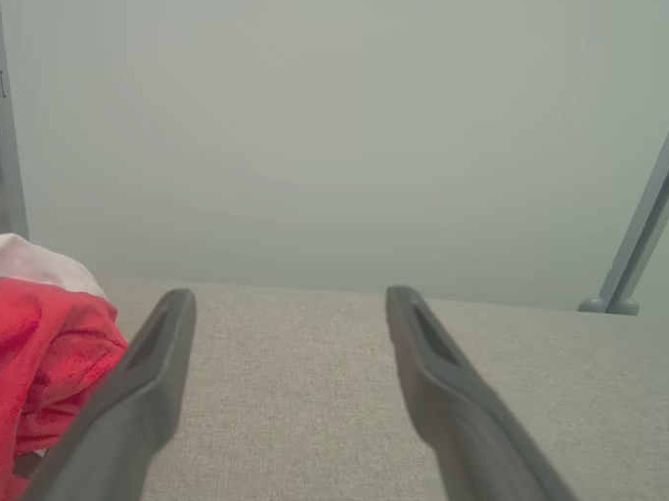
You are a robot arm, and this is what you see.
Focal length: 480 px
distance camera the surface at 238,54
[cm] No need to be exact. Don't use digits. fifty-six centimetres
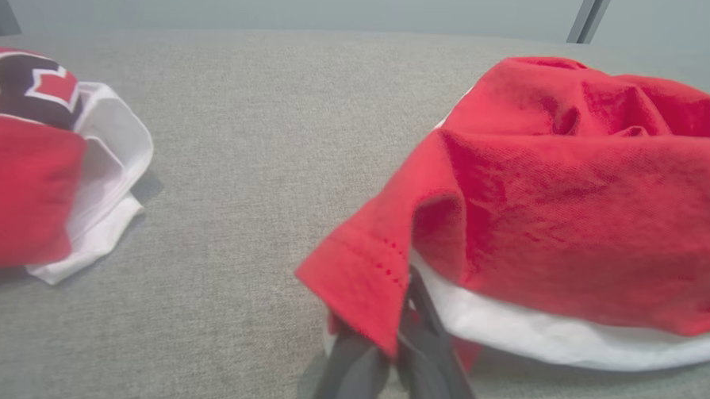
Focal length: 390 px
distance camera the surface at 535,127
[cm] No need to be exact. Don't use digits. seventeen centimetres
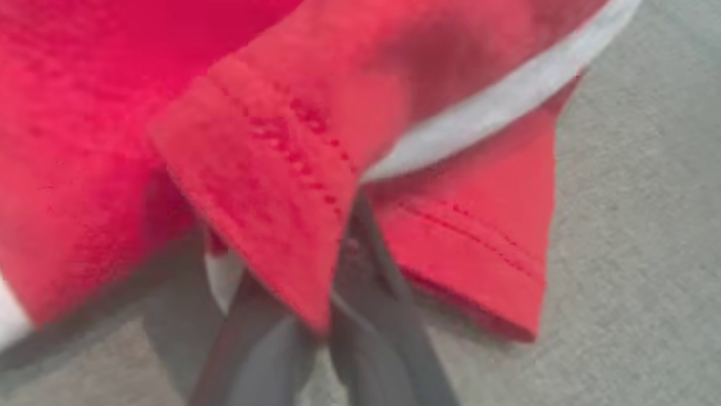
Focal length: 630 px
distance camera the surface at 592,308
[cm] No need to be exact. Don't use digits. seventeen centimetres
